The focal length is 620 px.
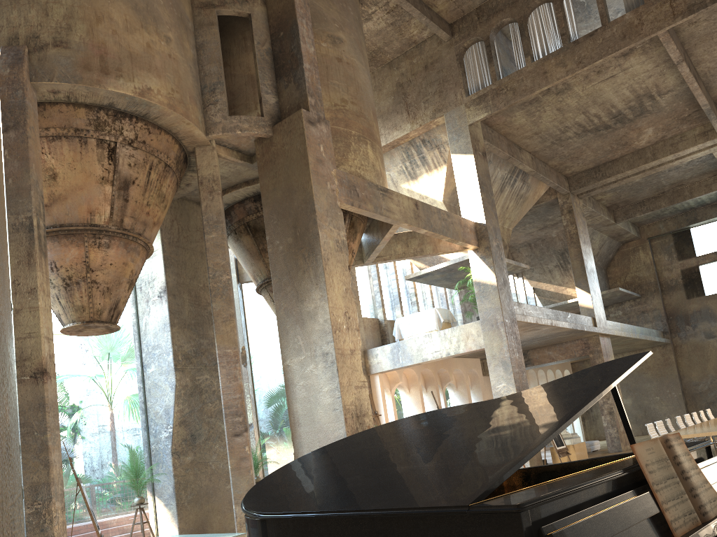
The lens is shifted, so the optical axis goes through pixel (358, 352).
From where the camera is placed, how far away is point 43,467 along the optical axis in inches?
264

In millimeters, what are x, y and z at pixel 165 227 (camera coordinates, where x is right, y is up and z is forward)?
(-3502, 2254, 11171)

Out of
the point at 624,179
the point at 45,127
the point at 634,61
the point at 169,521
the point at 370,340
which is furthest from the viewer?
the point at 624,179

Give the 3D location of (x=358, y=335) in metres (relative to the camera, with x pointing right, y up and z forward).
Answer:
(0.01, 0.24, 9.13)

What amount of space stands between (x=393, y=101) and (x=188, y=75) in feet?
28.8

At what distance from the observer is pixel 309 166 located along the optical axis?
29.7ft

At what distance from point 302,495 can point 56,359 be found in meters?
25.0

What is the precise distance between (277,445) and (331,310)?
4833cm

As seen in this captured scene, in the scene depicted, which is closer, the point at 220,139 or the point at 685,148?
the point at 220,139

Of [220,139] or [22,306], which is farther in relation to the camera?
[220,139]

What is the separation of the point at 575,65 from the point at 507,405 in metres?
13.9

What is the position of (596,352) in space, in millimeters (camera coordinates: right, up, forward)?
(7847, -38, 20252)

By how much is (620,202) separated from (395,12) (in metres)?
13.6

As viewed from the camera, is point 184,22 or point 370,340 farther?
point 370,340

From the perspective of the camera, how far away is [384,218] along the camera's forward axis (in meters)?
12.0

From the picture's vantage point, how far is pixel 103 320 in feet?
29.4

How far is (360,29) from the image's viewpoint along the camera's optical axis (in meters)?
13.1

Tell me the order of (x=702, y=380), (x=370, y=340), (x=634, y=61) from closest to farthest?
(x=634, y=61) → (x=370, y=340) → (x=702, y=380)

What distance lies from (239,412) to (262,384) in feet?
161

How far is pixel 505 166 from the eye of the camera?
18.7m

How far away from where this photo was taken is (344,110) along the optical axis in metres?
11.9

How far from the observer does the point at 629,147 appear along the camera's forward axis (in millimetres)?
19332

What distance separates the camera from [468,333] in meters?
15.5
